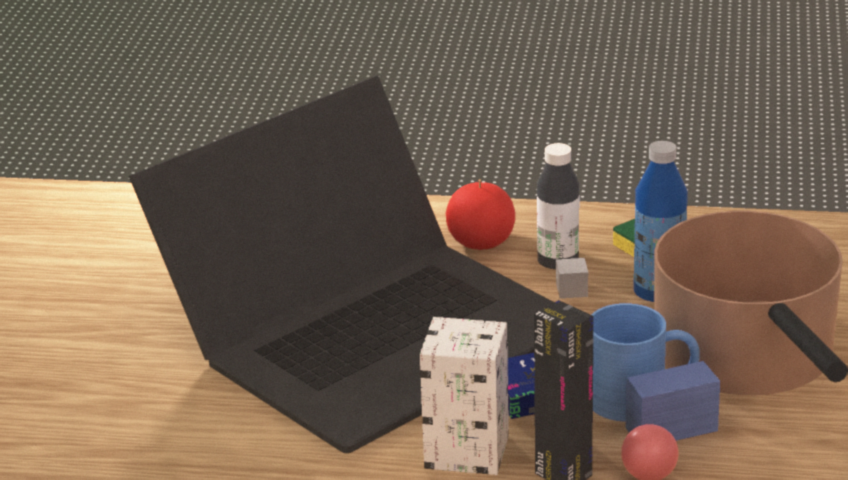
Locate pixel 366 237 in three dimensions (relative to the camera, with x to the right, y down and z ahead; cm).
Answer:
(-6.7, -0.3, 246.7)

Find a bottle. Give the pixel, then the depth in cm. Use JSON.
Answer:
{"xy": [656, 212], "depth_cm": 236.6}

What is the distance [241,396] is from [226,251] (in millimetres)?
176

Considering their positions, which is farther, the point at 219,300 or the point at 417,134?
the point at 417,134

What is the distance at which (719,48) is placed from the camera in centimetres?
462.1

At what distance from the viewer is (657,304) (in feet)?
7.522

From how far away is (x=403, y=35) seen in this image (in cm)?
473.4

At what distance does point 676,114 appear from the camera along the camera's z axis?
14.269ft

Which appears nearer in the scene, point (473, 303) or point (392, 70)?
point (473, 303)

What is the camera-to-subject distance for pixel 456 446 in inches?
84.06

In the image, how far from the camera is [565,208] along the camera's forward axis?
2454 millimetres

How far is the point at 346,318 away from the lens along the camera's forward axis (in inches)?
94.07

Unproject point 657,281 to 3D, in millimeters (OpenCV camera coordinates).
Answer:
(250, 44, 2278)

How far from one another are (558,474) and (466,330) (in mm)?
170

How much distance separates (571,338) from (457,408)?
154 mm

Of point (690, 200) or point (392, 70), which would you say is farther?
point (392, 70)

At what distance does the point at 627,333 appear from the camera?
225.7cm

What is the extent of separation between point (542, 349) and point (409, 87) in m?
2.482
